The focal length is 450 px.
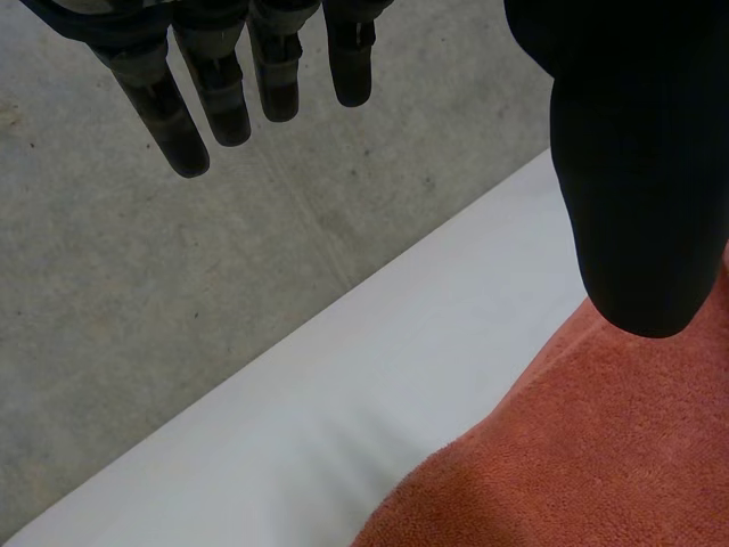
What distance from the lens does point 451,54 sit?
75.1cm

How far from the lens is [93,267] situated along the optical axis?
1.819 feet

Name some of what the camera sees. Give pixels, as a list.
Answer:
- towel (592, 456)

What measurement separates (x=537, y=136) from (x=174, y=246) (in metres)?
0.67

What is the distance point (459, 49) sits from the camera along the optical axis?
757mm

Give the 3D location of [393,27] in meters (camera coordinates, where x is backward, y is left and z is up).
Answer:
(-0.703, -0.044, 0.395)

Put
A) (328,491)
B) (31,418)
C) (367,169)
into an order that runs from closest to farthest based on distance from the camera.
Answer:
(328,491)
(31,418)
(367,169)

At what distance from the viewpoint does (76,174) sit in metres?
0.54

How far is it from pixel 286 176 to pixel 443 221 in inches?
11.08

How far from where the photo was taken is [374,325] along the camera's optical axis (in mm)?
533

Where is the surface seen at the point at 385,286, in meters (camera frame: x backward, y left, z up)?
(-0.637, -0.028, -0.013)

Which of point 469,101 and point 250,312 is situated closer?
point 250,312

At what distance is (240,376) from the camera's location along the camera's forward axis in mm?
614

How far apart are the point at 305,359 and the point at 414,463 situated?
27.2 centimetres

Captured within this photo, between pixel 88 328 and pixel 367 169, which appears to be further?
pixel 367 169

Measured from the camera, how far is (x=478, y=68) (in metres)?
0.78

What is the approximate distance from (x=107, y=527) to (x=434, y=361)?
35.4cm

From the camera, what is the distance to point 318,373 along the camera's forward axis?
0.50m
